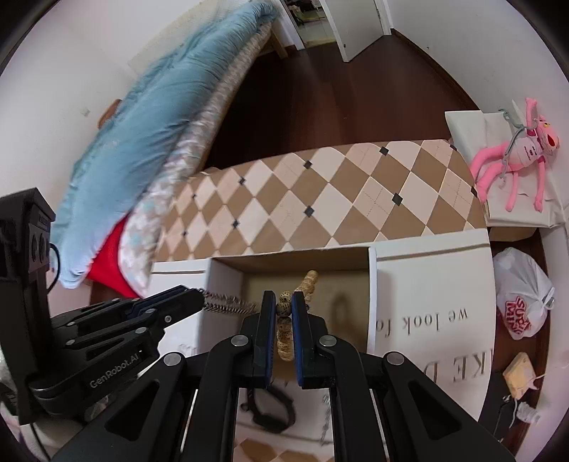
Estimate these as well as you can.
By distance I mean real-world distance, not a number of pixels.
The vector from the spot at (355, 64) to the spot at (243, 75) has a length of 88 centimeters.
The distance from the camera to the spot at (397, 114) is 83 centimeters.
A string stretched from the spot at (416, 77) to the spot at (312, 195) would measure 133 centimeters.
The real-world distance between the spot at (149, 108) and the spot at (366, 80) is approximately 120 centimeters.
